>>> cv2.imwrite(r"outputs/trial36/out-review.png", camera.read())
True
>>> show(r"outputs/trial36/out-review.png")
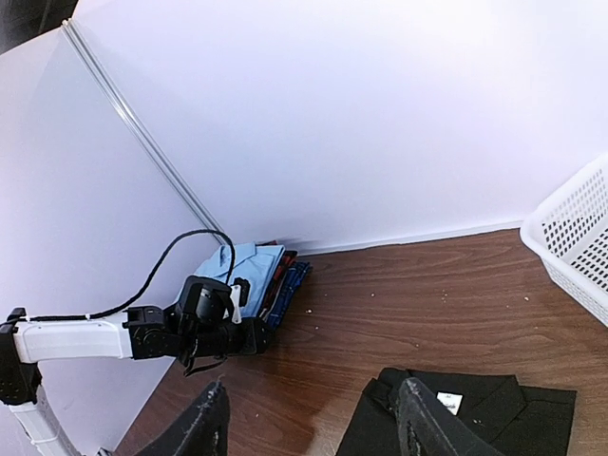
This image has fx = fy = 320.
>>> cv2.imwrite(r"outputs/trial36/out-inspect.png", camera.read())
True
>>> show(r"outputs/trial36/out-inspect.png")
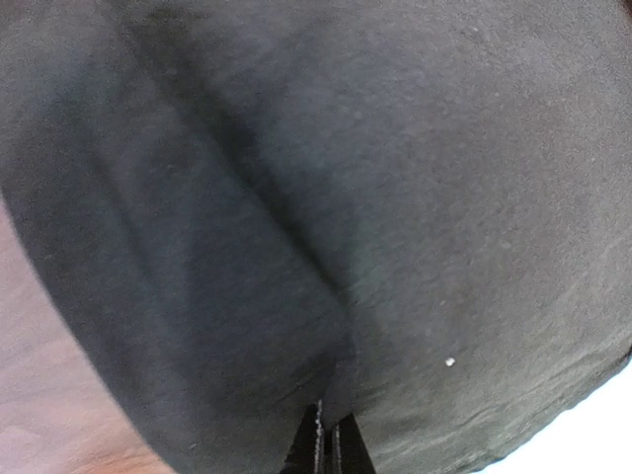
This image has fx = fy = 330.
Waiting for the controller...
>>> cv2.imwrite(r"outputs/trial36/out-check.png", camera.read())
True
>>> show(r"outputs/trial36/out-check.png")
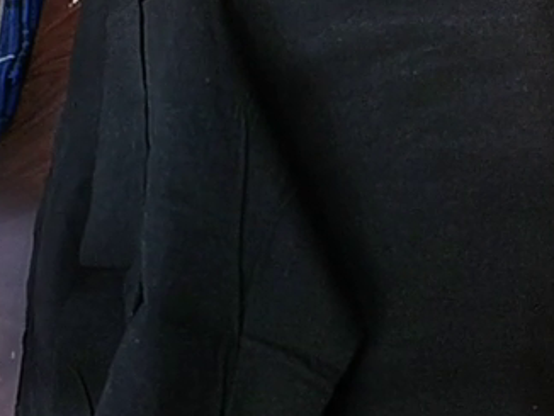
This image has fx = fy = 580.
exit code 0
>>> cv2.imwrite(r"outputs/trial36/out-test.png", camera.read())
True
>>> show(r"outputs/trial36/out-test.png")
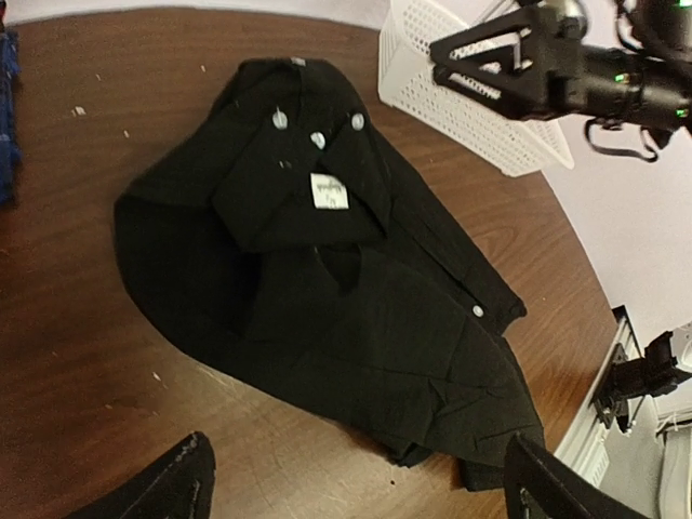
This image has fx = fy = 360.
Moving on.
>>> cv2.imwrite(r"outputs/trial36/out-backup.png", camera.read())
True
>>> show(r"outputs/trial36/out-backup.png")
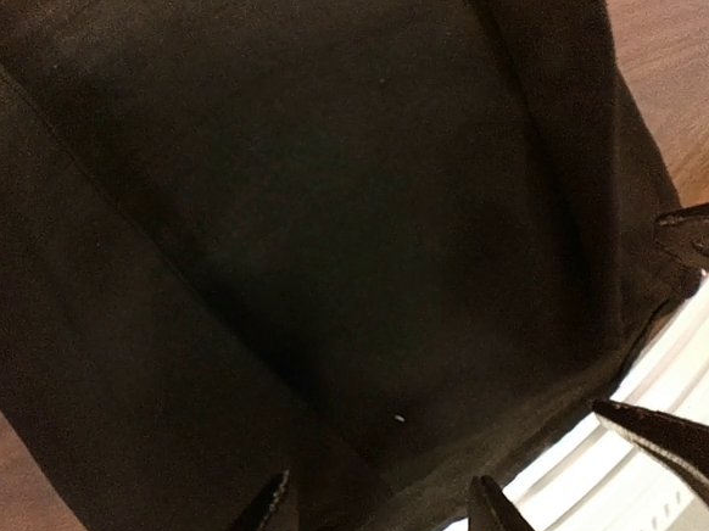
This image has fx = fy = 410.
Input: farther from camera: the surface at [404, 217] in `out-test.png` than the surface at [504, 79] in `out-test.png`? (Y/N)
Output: Y.
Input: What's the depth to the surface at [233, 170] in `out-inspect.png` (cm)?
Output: 8.1 cm.
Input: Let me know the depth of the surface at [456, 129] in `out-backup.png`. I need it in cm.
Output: 12.4 cm.
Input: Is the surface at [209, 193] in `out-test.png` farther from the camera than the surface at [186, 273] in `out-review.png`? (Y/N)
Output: N.
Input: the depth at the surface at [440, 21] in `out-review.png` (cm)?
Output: 38.1 cm.
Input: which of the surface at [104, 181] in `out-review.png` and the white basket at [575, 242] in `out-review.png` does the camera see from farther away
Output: The surface at [104, 181] in `out-review.png`.
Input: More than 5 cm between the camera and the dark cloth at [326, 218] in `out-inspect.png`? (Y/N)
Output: Y.
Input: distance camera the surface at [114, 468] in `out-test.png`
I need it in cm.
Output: 16.7 cm.
